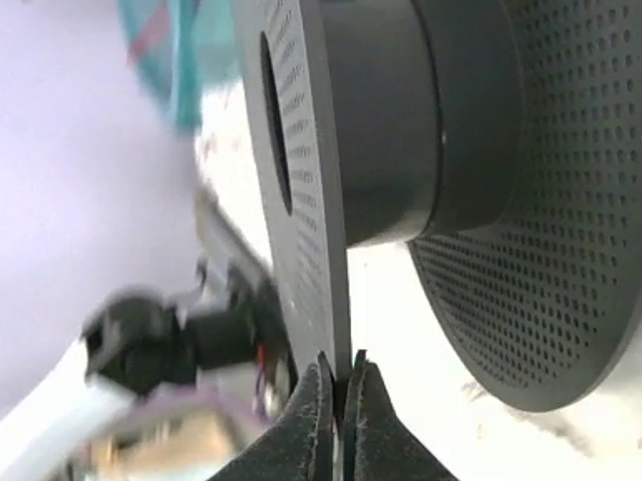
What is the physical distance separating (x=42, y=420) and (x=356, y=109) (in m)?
0.511

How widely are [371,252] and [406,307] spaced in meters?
0.043

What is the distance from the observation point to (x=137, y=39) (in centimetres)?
49.1

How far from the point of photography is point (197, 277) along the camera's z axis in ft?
2.964

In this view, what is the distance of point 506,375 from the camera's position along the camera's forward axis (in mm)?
205

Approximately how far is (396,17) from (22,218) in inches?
28.61

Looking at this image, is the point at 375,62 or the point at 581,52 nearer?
the point at 581,52

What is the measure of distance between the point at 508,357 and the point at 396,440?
0.120 m

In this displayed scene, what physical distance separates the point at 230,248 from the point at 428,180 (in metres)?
0.518

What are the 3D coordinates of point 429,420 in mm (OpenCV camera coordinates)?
(55, 90, 319)

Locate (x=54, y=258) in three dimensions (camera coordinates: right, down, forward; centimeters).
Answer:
(-32.8, 2.4, 83.2)

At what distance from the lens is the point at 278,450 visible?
0.091 metres

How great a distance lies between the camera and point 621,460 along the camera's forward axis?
0.193 metres

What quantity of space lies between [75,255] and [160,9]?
43.3 cm

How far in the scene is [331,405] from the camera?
0.367ft

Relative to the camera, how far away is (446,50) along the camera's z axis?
17.6 cm

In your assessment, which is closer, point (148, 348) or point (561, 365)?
point (561, 365)

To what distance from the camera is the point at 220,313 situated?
61.0cm

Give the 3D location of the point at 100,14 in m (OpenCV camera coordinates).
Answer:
(-0.241, -0.248, 0.755)

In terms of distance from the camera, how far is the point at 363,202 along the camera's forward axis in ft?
0.594

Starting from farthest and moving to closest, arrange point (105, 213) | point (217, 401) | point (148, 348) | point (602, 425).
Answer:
point (217, 401) > point (105, 213) > point (148, 348) > point (602, 425)

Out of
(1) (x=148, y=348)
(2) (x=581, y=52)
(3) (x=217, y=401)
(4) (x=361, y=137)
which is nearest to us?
(2) (x=581, y=52)

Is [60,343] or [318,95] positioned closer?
[318,95]
